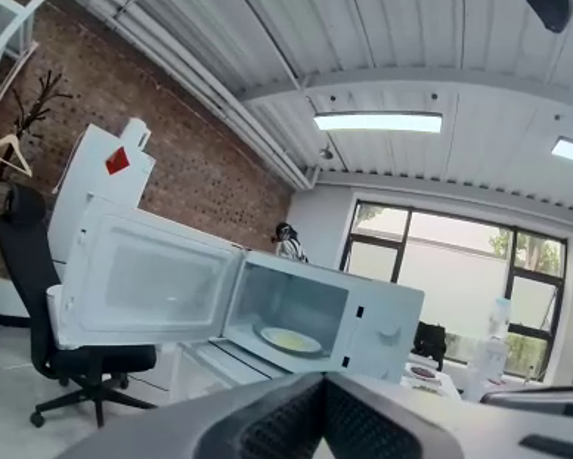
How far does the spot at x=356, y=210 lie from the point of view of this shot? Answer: 323.9 cm
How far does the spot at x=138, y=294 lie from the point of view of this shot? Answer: 33.9 cm
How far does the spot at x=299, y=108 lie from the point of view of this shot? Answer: 234.4 cm
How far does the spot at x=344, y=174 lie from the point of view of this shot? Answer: 324.9 cm
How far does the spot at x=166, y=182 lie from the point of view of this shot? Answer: 201.2 cm
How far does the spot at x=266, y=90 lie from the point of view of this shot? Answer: 210.1 cm
